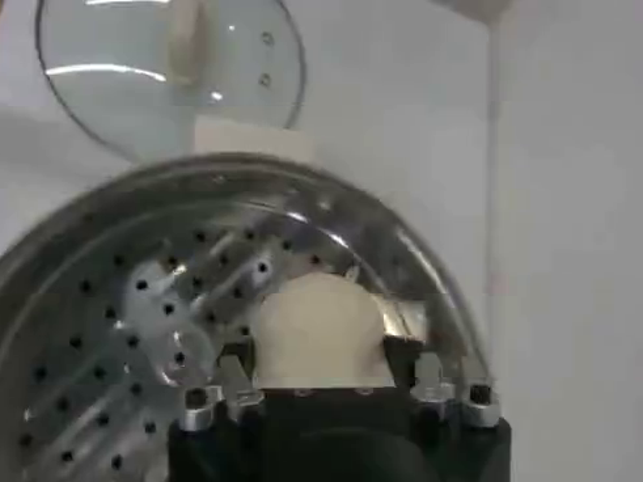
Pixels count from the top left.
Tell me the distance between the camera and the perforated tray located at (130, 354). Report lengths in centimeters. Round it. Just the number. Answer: 26
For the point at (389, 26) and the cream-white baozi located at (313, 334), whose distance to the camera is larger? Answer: point at (389, 26)
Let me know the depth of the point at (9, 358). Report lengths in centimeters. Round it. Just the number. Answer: 23
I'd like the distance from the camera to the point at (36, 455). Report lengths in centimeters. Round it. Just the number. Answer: 23
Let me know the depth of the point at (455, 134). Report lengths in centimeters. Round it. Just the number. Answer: 59
